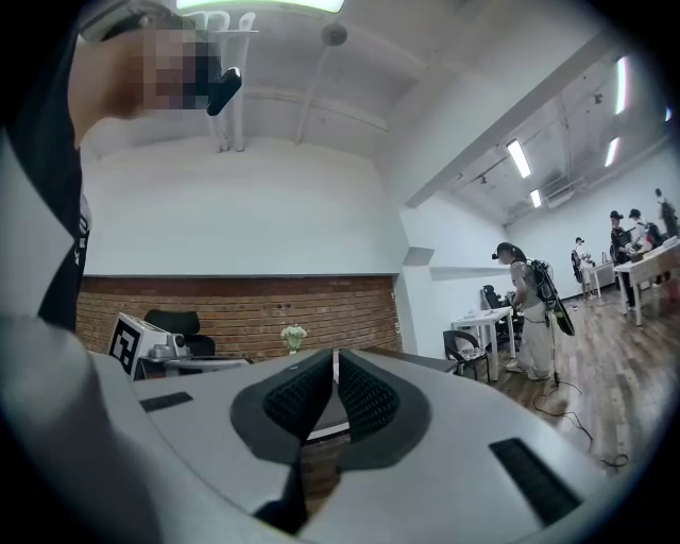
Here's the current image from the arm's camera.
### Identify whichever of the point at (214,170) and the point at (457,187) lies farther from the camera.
the point at (457,187)

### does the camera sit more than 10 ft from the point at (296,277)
no

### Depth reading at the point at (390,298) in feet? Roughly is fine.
roughly 5 ft

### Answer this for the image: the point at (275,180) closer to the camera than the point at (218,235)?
no

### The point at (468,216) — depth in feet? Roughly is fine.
roughly 9 ft

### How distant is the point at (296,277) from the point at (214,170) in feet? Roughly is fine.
roughly 4 ft

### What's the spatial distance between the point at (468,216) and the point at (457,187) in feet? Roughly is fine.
roughly 2 ft

